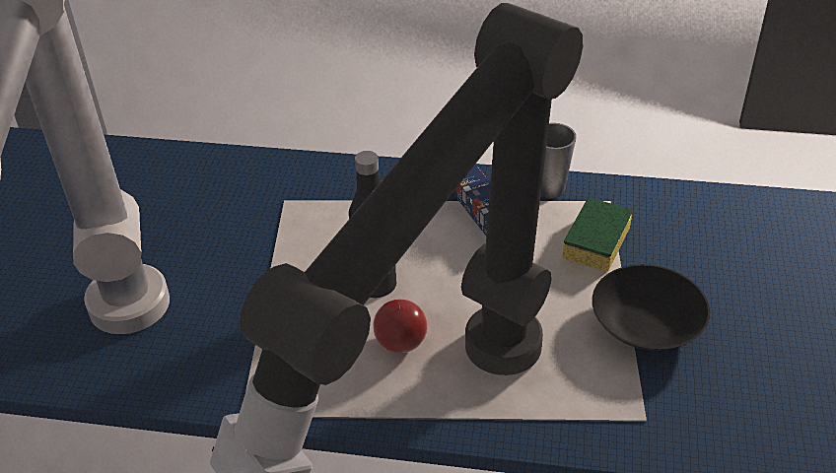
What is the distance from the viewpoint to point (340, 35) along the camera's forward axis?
3089 mm

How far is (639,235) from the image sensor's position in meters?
1.522

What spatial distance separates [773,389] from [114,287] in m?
0.884

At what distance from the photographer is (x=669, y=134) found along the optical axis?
2.682 meters

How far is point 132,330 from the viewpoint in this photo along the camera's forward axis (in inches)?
54.87

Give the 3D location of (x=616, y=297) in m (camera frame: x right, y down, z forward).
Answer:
(0.279, 0.085, 1.410)

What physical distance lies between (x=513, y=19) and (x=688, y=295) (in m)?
0.545

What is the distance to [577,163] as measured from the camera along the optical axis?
8.541 feet

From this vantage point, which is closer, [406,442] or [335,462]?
[406,442]

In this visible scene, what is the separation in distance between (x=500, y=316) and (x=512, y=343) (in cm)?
5.4

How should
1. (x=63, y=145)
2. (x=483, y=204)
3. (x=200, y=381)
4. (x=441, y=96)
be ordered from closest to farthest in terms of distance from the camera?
(x=63, y=145)
(x=200, y=381)
(x=483, y=204)
(x=441, y=96)

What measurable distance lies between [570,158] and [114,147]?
77.3 cm

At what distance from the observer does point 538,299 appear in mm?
1271

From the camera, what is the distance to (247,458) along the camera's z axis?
91.9 cm

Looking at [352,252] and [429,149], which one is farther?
[429,149]

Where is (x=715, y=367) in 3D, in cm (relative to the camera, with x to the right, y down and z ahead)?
(39.4, 17.3, 133.1)

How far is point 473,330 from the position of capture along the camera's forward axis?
4.391 feet
